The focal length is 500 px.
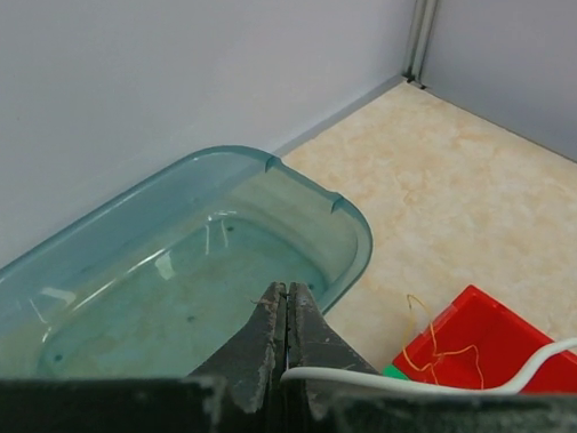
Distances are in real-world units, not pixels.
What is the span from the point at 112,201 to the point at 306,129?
336 millimetres

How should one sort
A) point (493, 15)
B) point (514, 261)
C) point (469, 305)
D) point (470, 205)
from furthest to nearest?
point (493, 15)
point (470, 205)
point (514, 261)
point (469, 305)

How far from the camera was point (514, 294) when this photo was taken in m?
0.548

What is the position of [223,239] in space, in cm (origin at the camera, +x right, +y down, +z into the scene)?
(-7.9, 2.8, 59.9)

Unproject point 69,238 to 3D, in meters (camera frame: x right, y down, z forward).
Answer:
(-0.221, 0.022, 0.494)

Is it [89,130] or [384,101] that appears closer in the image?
[89,130]

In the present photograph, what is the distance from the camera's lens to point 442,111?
79.6 centimetres

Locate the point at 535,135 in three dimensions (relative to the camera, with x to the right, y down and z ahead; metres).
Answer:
(0.404, -0.132, 0.807)

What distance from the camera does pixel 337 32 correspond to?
70.4 cm

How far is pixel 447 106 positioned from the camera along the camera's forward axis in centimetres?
80.7

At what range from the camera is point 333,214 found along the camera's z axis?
0.531m

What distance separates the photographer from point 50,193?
0.494m

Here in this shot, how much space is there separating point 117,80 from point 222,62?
0.133 meters

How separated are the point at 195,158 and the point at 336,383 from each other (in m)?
0.522

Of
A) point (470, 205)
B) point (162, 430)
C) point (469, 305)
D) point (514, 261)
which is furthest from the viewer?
point (470, 205)

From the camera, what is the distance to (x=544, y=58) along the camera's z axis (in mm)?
741

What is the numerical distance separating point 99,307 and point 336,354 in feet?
1.602

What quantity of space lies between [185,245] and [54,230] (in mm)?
145

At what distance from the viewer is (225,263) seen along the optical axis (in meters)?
0.573

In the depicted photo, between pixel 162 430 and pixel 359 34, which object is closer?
pixel 162 430

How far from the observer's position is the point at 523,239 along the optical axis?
0.606 m

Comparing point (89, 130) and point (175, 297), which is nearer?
point (89, 130)
